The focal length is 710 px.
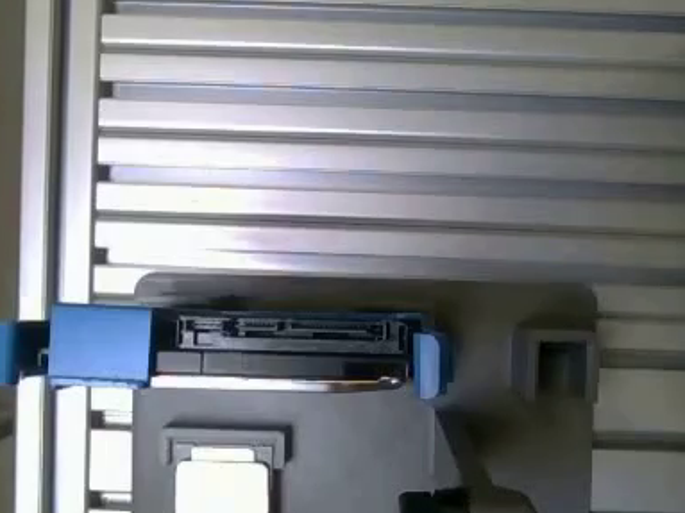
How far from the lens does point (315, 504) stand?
32.7 cm

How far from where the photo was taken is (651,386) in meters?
0.333

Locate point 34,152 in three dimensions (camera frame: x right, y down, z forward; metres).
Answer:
(-0.150, -0.050, 0.357)

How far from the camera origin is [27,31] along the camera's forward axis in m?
0.363

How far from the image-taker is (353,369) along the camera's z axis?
18.3 centimetres

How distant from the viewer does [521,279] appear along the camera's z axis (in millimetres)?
339

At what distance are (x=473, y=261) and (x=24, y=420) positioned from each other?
0.231 metres

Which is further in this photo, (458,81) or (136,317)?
(458,81)

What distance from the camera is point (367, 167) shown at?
345 millimetres

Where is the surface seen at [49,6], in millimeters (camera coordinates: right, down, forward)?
(-144, -123, 362)

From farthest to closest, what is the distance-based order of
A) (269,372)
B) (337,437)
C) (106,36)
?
1. (106,36)
2. (337,437)
3. (269,372)

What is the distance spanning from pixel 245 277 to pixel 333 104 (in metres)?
0.094

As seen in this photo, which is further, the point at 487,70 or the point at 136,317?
the point at 487,70

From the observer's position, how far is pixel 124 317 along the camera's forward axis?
0.608ft

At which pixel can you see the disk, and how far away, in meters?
[288, 336], 0.187 meters

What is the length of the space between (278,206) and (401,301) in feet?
0.246

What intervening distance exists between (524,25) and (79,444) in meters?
0.296

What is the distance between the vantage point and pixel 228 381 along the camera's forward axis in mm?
185
